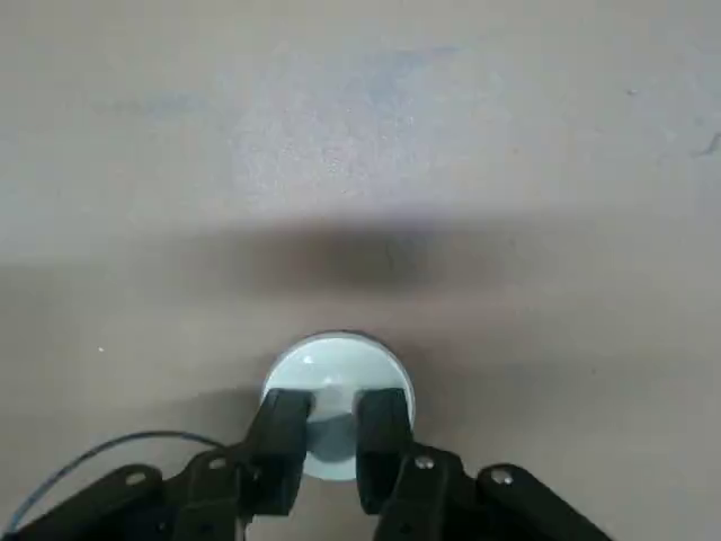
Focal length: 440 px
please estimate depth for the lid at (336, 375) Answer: 0.156 m
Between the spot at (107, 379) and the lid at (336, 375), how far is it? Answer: 0.099 m
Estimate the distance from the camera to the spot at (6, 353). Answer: 0.177 m
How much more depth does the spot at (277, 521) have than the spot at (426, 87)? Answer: 0.029 m
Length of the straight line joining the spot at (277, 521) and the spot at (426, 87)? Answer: 0.190 m
